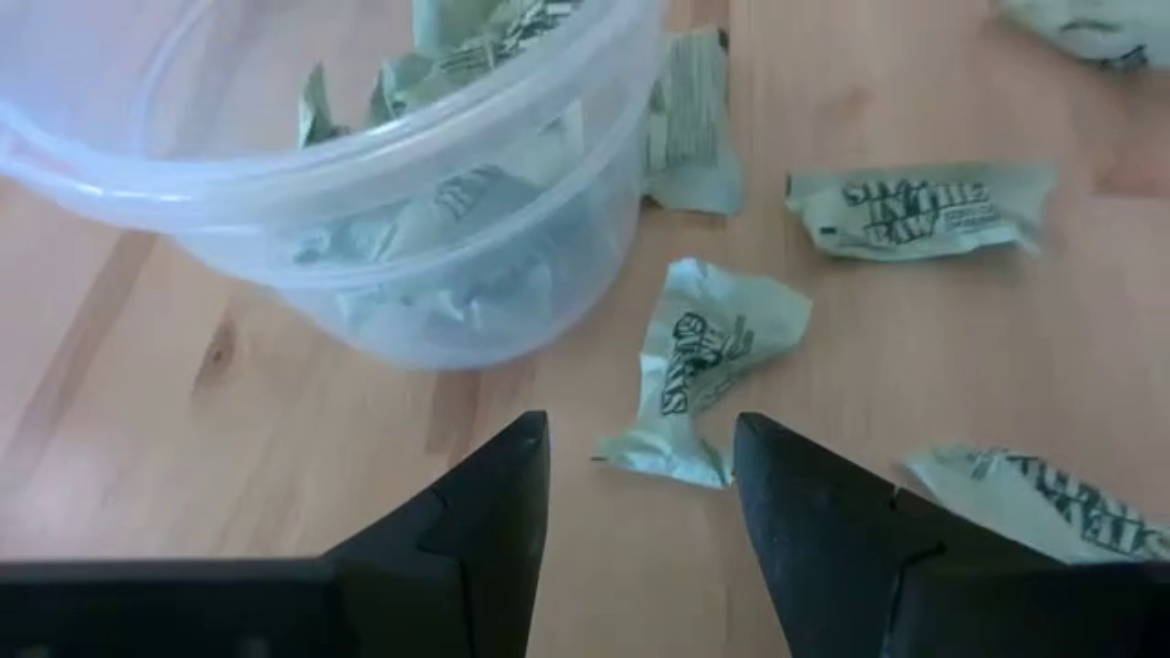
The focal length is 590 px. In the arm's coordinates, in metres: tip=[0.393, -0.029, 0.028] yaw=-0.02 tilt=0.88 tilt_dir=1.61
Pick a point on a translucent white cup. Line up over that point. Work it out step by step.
Translucent white cup: pixel (368, 183)
Going straight down, the gripper lands at: (645, 464)
Gap right in the picture ≈ -0.028 m
Gap up in the picture ≈ 0.005 m
Picture right, in the arm's axes = (cos(yaw), sin(yaw)) = (cos(-0.02), sin(-0.02)) = (1.000, -0.020)
Picture up, in the arm's axes = (-sin(yaw), cos(yaw)) = (0.020, 1.000)
Move = gap right × picture right + gap up × picture up = -0.028 × (1.000, -0.020) + 0.005 × (0.020, 1.000) = (-0.028, 0.006) m
Target = tip + move = (0.393, -0.029) + (-0.028, 0.006) = (0.365, -0.023) m
Length of the move = √((-0.028)² + 0.006²) = 0.029 m
Lined up before the move (within 0.02 m)? 0.029 ≥ 0.02, so no
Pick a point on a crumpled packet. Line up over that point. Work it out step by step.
Crumpled packet: pixel (704, 357)
Going straight down, the gripper lands at: (645, 464)
Gap right in the picture ≈ 0.014 m
Gap up in the picture ≈ 0.022 m
Picture right, in the arm's axes = (cos(yaw), sin(yaw)) = (cos(-0.02), sin(-0.02)) = (1.000, -0.020)
Picture up, in the arm's axes = (-sin(yaw), cos(yaw)) = (0.020, 1.000)
Move = gap right × picture right + gap up × picture up = 0.014 × (1.000, -0.020) + 0.022 × (0.020, 1.000) = (0.014, 0.022) m
Target = tip + move = (0.393, -0.029) + (0.014, 0.022) = (0.407, -0.007) m
Length of the move = √(0.014² + 0.022²) = 0.026 m
Lined up before the move (within 0.02 m)? 0.026 ≥ 0.02, so no
